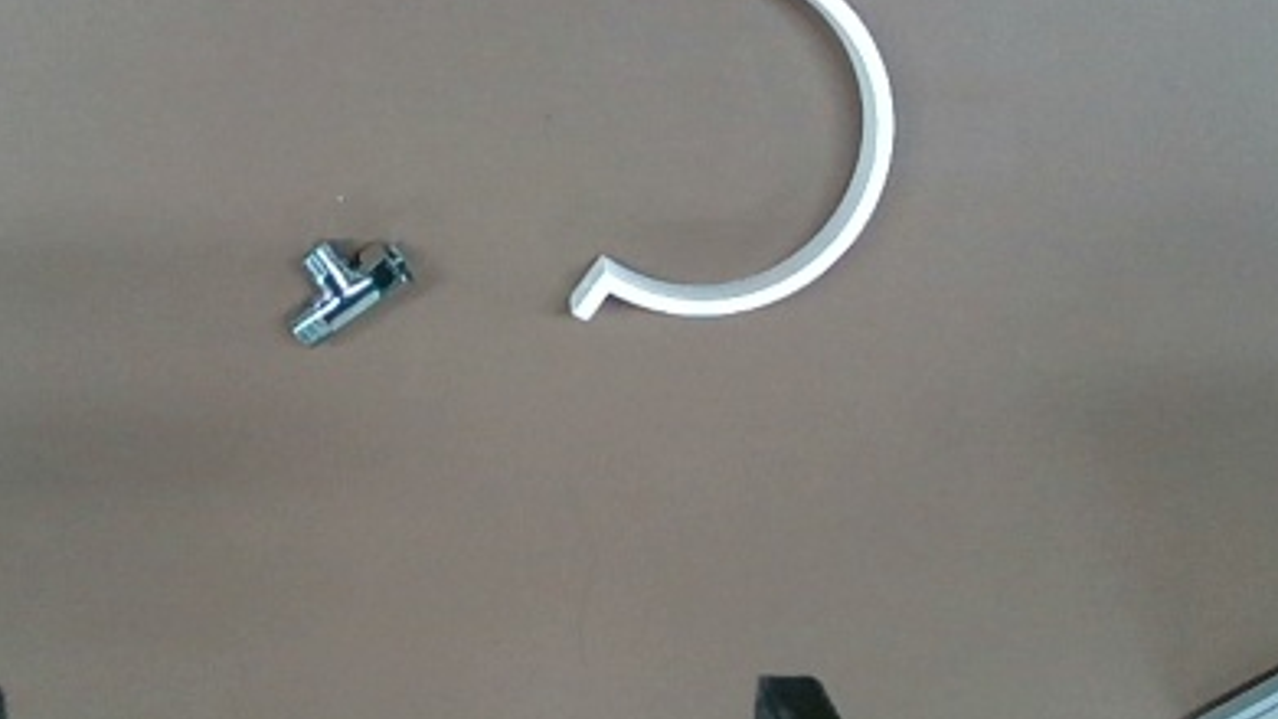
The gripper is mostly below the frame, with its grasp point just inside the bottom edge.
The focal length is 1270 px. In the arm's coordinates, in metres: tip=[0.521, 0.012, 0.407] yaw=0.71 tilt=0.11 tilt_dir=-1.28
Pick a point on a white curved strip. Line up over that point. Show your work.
White curved strip: at (606, 282)
Spot straight below the gripper: (485, 198)
Offset right in the picture ≈ 0.054 m
Offset up in the picture ≈ -0.036 m
Picture right, in the arm's axes = (cos(yaw), sin(yaw)) = (cos(0.71), sin(0.71)) = (0.758, 0.652)
Picture up, in the arm's axes = (-sin(yaw), cos(yaw)) = (-0.652, 0.758)
Move = offset right · picture right + offset up · picture up = 0.054 · (0.758, 0.652) + (-0.036) · (-0.652, 0.758) = (0.064, 0.008) m
Target = tip + move = (0.521, 0.012) + (0.064, 0.008) = (0.585, 0.020) m
Length of the move = √(0.064² + 0.008²) = 0.064 m
Lined up before moving (within 0.02 m)? 0.064 ≥ 0.02, so no
